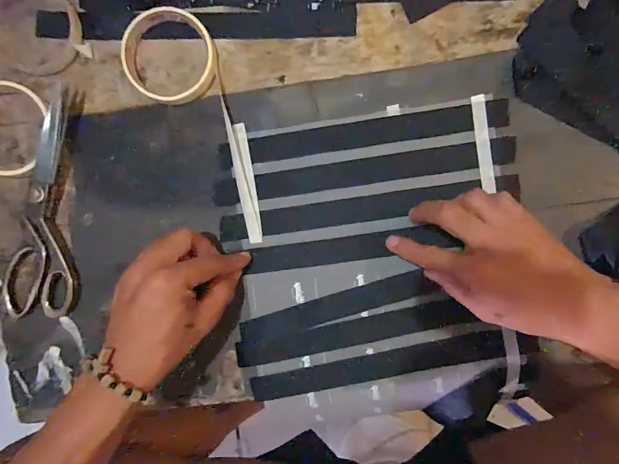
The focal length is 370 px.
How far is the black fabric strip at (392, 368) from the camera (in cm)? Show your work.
Opposite edges: (252, 388), (533, 337)
True size across the line of sight ~ 27.5 cm
Size in the image = sqrt((533 - 252)**2 + (388 - 337)**2) = 286 px
Distance = focal length * true size / size in the image = 370 * 27.5 / 286 = 35.6 cm
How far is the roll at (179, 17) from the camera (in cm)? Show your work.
Opposite edges: (119, 56), (218, 56)
True size across the line of sight ~ 9.4 cm
Size in the image = 218 - 119 = 99 px
Distance = focal length * true size / size in the image = 370 * 9.4 / 99 = 35.1 cm
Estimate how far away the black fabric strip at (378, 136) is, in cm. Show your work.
Opposite edges: (250, 149), (507, 110)
True size across the line of sight ~ 25.6 cm
Size in the image = sqrt((507 - 250)**2 + (149 - 110)**2) = 260 px
Distance = focal length * true size / size in the image = 370 * 25.6 / 260 = 36.4 cm
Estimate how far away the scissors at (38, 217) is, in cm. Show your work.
Opposite edges: (60, 92), (60, 318)
True size across the line of sight ~ 22.2 cm
Size in the image = 318 - 92 = 226 px
Distance = focal length * true size / size in the image = 370 * 22.2 / 226 = 36.3 cm
